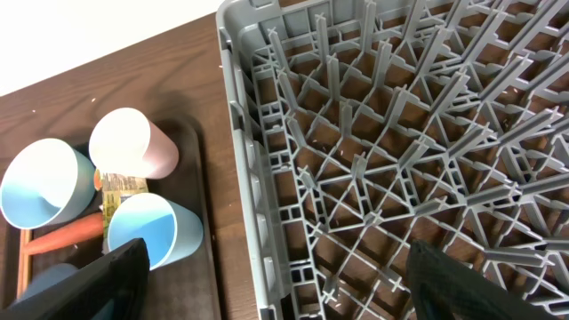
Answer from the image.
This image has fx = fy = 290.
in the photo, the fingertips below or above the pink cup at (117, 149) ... Below
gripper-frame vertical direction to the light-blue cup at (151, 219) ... Down
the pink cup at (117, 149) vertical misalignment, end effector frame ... Down 6.3 cm
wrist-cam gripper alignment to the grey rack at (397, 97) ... Right 10.7 cm / up 1.1 cm
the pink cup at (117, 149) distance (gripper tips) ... 32.4 cm
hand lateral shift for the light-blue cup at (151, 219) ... Left 15.0 cm
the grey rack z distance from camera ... 26.9 cm
